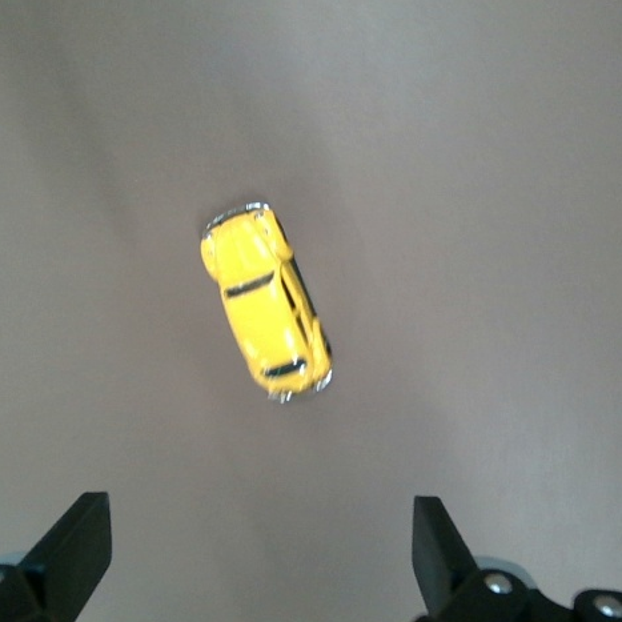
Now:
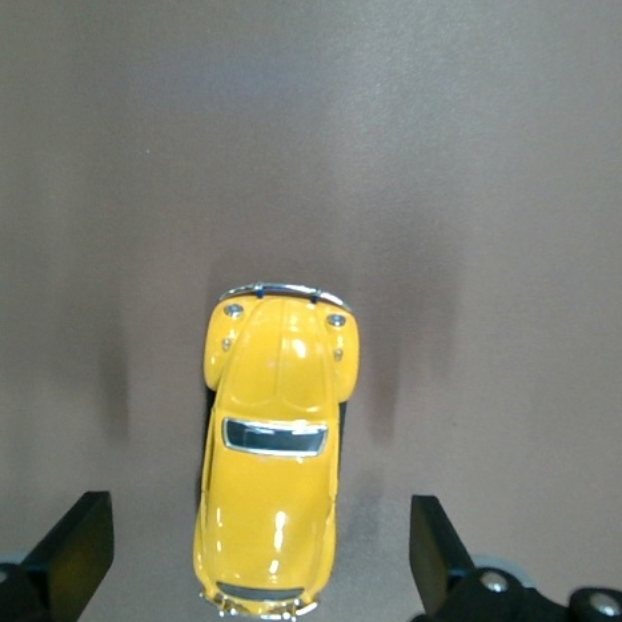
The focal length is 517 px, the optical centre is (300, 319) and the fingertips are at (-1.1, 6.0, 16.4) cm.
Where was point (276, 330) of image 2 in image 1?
[231, 236]
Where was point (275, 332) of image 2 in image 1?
[230, 237]
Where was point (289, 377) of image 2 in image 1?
[246, 255]
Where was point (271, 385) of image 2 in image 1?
[239, 263]
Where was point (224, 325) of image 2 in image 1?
[206, 244]
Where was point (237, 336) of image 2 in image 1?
[216, 248]
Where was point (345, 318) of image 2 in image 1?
[263, 212]
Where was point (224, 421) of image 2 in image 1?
[225, 291]
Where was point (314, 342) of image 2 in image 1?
[252, 233]
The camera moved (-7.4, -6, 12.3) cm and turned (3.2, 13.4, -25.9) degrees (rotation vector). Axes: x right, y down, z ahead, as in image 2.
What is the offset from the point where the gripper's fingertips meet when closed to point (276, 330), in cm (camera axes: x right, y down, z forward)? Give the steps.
Match in image 1: (231, 236)
Lens distortion: small
Corrected for the turn = (231, 236) rotated by (-3.2, -13.4, 25.9) degrees = (147, 211)
Parallax in x = 147 - 276 = -129 px
Pixels from centre = 147 - 300 = -153 px
Depth = (focal length · move right - pixels from centre · move ahead) / parallax = (517 · (-7.4) - (-153) · 12.3) / (-129) = (-3825.8 - (-1881.9)) / (-129) = -1943.9 / (-129) = 15.1 cm
Right of the camera = (x - centre x) · depth / focal length = (276 - 300) · 15.1 / 517 = -0.7 cm
Down from the camera = (y - centre y) · depth / focal length = (330 - 319) · 15.1 / 517 = 0.3 cm
From the fingertips = (right, down, depth) - fingertips = (-0.7, 0.3, 15.1) - (-1.1, 6.0, 16.4) = (0.4, -5.7, -1.3) cm
Between the fingers? no
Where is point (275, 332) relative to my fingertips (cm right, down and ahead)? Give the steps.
Match in image 1: (230, 237)
Lens distortion: small
Corrected for the turn = (230, 237) rotated by (-3.2, -13.4, 25.9) degrees = (146, 211)
Parallax in x = 146 - 275 = -129 px
Pixels from centre = 146 - 300 = -154 px
Depth = (focal length · move right - pixels from centre · move ahead) / parallax = (517 · (-7.4) - (-154) · 12.3) / (-129) = (-3825.8 - (-1894.2)) / (-129) = -1931.6 / (-129) = 15.0 cm
Right of the camera = (x - centre x) · depth / focal length = (275 - 300) · 15.0 / 517 = -0.7 cm
Down from the camera = (y - centre y) · depth / focal length = (332 - 319) · 15.0 / 517 = 0.4 cm
From the fingertips = (right, down, depth) - fingertips = (-0.7, 0.4, 15.0) - (-1.1, 6.0, 16.4) = (0.4, -5.6, -1.4) cm
Between the fingers? no
